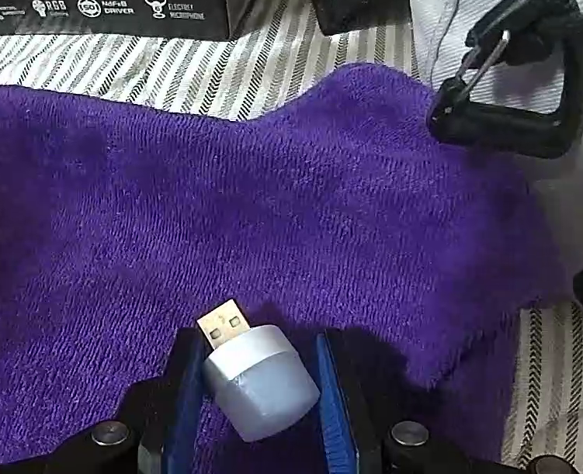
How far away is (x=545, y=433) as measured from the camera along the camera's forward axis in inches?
4.80

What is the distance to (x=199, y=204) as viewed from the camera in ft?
0.44

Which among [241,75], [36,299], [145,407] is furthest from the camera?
[241,75]

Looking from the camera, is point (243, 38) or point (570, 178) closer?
point (570, 178)

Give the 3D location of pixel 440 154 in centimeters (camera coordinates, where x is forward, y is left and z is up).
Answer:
(11.3, -3.7, 2.0)

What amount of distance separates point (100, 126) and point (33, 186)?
0.04 meters

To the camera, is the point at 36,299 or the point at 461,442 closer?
the point at 461,442

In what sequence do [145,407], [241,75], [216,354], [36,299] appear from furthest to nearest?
[241,75] → [36,299] → [216,354] → [145,407]

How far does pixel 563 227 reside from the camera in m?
0.10

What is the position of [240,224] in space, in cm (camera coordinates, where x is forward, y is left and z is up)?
(13.4, 1.4, 0.3)

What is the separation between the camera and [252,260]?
0.14 metres

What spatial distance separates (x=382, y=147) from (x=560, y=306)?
8.3 cm

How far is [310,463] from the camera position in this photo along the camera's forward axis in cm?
11.5

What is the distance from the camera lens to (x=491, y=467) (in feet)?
0.24

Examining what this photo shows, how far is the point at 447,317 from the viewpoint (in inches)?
4.28

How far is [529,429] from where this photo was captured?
12.3 cm

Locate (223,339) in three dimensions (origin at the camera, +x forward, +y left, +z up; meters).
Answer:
(0.116, 0.017, -0.026)

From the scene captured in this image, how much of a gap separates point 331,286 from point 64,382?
0.270 ft

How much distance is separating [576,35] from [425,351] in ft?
0.26

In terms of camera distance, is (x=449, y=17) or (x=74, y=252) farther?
(x=74, y=252)

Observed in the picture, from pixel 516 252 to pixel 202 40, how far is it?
6.36 inches

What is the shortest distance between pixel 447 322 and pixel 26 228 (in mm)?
135

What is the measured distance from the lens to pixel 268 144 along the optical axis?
0.12 m
